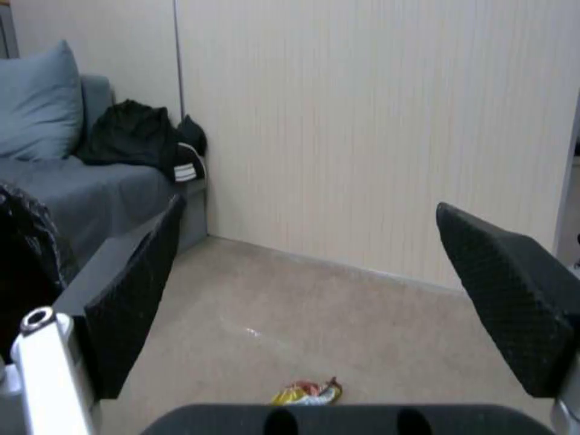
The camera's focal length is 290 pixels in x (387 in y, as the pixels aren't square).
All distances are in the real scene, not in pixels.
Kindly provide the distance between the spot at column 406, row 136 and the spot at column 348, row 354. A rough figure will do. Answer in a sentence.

The real-world distance between the spot at column 406, row 136 and the spot at column 348, row 354 is approximately 53 centimeters.

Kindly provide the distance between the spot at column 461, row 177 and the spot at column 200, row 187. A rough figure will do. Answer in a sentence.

The real-world distance between the spot at column 461, row 177 and the spot at column 200, row 187 is approximately 95 centimeters.

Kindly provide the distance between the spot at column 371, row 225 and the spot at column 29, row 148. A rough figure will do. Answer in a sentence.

The real-world distance between the spot at column 371, row 225 and the spot at column 29, row 148 is approximately 138 centimeters.

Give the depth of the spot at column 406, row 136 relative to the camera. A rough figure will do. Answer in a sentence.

Relative to the camera, the spot at column 406, row 136 sits at a depth of 92 centimeters.

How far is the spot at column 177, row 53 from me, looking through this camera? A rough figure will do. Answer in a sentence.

Relative to the camera, the spot at column 177, row 53 sits at a depth of 123 centimeters.

